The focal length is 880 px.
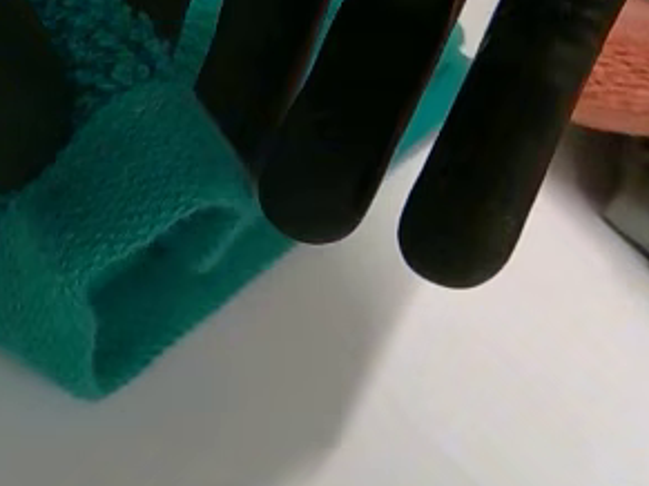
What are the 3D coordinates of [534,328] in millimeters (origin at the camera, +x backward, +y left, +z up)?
(-209, -47, -20)

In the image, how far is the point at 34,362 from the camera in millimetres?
119

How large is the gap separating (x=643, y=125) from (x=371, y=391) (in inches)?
4.37

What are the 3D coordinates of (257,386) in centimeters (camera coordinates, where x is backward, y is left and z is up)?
(-14.6, 1.1, -2.4)

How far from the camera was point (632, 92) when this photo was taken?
22.8 centimetres

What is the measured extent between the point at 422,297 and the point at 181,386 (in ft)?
0.22

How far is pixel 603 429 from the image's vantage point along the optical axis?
7.97 inches

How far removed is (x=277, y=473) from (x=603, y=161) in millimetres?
176

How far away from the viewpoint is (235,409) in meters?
0.14

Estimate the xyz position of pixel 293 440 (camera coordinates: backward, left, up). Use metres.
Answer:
(-0.145, 0.005, -0.032)

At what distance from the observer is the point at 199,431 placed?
0.13 metres

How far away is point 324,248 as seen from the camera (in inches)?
6.95

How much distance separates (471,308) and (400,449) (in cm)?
4.8

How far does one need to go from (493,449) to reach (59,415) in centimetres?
9.1

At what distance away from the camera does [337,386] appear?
15.8cm

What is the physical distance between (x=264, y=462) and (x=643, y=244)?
6.35 inches

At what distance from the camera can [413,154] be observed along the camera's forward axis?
8.66 inches

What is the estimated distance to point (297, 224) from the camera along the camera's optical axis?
0.418 ft
